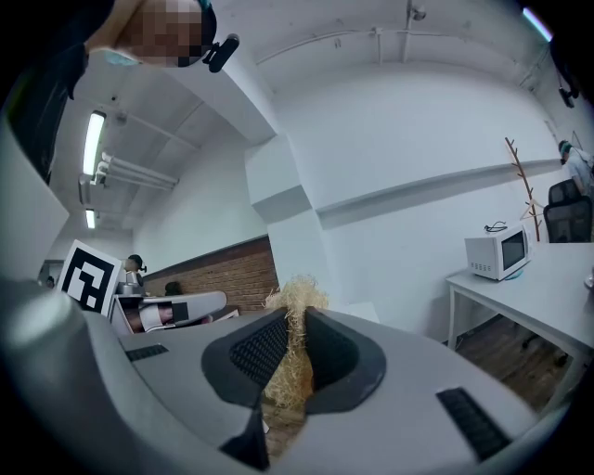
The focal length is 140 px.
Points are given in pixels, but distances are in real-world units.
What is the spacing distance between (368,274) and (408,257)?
331 millimetres

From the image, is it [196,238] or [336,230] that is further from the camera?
[196,238]

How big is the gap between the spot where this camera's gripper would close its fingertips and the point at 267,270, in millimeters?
1250

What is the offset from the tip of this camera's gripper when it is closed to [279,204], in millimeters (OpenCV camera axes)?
(-114, -290, 863)

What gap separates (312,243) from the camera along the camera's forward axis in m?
0.969

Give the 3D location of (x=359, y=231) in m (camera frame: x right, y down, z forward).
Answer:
(0.479, -0.051, 1.019)

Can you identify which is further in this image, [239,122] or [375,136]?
[375,136]

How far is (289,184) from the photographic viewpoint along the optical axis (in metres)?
0.884

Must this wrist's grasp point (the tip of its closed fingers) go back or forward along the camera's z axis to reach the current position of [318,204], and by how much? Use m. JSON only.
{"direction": "forward", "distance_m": 0.880}

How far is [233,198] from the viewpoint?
1316 millimetres

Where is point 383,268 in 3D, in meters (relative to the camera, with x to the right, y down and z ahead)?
(0.650, 0.228, 0.942)

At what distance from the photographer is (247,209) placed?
1244 millimetres

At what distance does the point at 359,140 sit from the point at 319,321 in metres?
1.235

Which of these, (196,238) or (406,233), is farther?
(196,238)

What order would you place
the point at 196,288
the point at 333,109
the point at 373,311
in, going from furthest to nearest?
1. the point at 196,288
2. the point at 333,109
3. the point at 373,311

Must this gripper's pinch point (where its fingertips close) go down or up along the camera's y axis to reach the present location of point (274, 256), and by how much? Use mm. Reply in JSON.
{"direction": "down", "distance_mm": 90}

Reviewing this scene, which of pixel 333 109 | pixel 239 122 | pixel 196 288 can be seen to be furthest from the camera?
pixel 196 288

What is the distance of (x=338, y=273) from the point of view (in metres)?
1.061

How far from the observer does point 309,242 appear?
0.976 meters

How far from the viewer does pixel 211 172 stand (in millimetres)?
1488

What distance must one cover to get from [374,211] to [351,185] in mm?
278

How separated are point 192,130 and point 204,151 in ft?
1.233

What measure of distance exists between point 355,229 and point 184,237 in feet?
6.765

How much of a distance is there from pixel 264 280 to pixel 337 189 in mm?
1028

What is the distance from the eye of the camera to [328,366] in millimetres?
68

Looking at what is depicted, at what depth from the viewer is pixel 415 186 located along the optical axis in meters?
0.867

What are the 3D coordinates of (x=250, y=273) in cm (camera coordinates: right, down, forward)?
(-47.9, 36.0, 137.3)
